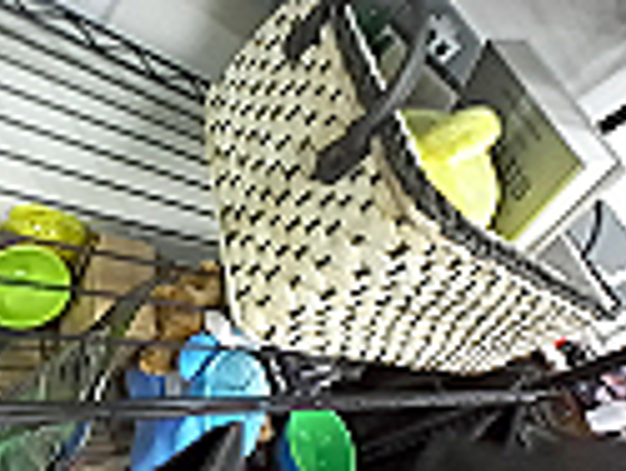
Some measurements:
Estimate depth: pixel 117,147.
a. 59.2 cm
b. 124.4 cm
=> a.
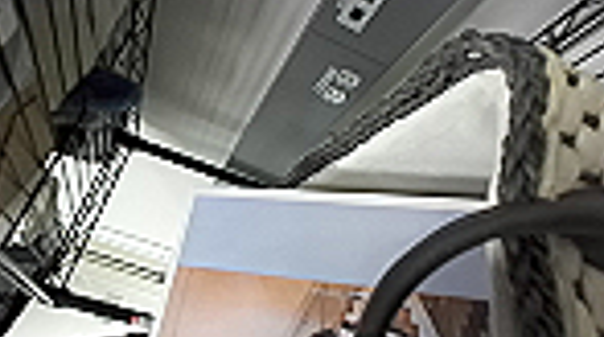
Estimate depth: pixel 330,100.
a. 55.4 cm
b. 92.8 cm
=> a.
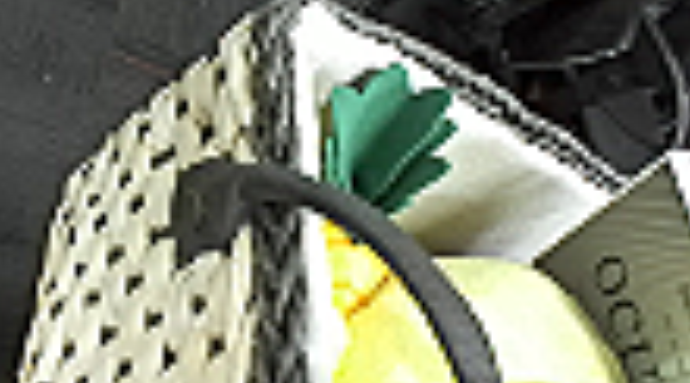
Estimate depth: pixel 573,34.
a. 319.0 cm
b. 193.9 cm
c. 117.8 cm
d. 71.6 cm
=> c.
